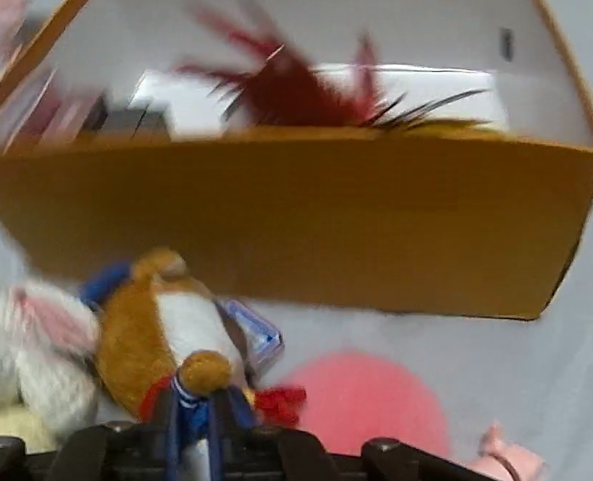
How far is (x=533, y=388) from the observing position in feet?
0.81

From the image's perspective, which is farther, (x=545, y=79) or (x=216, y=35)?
(x=216, y=35)

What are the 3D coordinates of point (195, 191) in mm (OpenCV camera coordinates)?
(-43, -21, 230)

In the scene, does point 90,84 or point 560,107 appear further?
point 90,84

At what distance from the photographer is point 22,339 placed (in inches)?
6.69

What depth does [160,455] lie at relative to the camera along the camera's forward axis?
0.09m

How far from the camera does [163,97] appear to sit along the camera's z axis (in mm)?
422

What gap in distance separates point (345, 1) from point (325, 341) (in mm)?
243

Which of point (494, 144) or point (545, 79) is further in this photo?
point (545, 79)

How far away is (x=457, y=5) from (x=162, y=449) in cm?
36.3

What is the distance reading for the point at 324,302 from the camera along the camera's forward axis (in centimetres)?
28.6

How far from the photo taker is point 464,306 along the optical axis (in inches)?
10.58

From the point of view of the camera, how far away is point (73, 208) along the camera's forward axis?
25.1 cm

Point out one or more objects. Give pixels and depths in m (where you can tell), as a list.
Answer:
- pink round cushion [357,403]: 0.203 m
- brown teddy bear [161,336]
- bunny [16,344]: 0.167 m
- small pink toy [512,456]

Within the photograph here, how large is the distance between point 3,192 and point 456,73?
330mm

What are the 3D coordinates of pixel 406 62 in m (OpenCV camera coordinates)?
(0.089, -0.138, 0.404)

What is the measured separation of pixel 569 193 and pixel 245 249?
14.9 centimetres

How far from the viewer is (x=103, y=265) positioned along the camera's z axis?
29.1 centimetres
